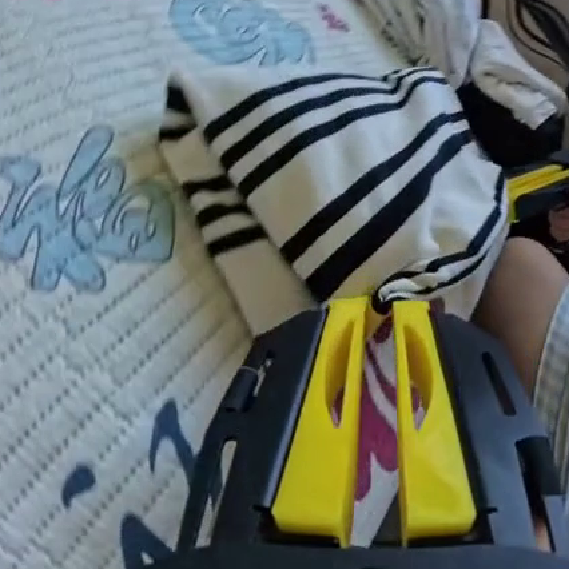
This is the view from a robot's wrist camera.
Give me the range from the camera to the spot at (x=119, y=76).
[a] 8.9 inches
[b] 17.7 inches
[a] 8.9 inches

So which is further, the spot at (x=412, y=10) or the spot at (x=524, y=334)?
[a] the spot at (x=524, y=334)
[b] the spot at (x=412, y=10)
[b] the spot at (x=412, y=10)

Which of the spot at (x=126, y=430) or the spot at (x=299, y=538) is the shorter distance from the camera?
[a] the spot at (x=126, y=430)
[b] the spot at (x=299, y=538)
[b] the spot at (x=299, y=538)

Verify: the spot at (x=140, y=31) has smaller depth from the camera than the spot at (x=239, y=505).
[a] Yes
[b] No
[b] No

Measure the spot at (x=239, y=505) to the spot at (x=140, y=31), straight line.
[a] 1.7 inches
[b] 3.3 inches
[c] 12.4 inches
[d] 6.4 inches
[c] 12.4 inches

